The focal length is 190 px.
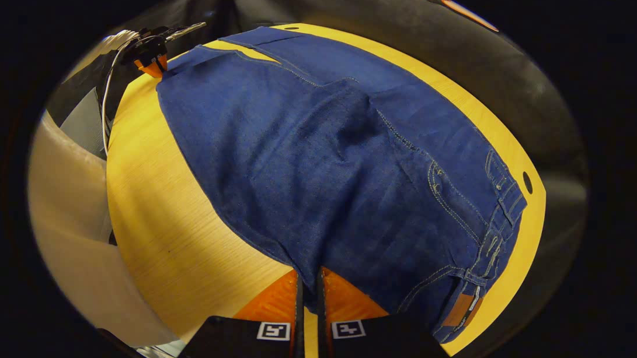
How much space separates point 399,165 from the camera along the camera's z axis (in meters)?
0.174

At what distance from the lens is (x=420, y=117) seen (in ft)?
0.671

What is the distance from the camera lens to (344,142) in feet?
0.576

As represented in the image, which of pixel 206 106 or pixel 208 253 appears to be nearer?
pixel 208 253

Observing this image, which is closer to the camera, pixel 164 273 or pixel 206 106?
pixel 164 273

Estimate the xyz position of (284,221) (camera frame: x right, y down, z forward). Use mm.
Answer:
(-29, 41, 152)

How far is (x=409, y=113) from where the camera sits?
0.205 meters

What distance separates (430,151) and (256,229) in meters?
0.201

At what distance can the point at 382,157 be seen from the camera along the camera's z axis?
17.6cm

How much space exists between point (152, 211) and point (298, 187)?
17.5 cm

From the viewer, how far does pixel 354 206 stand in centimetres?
15.9

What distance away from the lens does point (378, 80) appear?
0.744 feet

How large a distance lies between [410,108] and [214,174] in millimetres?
248

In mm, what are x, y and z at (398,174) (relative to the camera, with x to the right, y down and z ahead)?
(78, -7, 171)

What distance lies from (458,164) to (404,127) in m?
0.085

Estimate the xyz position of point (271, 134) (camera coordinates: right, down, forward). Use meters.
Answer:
(-0.046, -0.051, 0.177)

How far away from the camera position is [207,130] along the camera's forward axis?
0.583 ft

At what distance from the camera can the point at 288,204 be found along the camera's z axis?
156 mm

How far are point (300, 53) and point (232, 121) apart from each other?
0.196 meters

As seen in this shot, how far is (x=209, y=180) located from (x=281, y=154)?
76mm
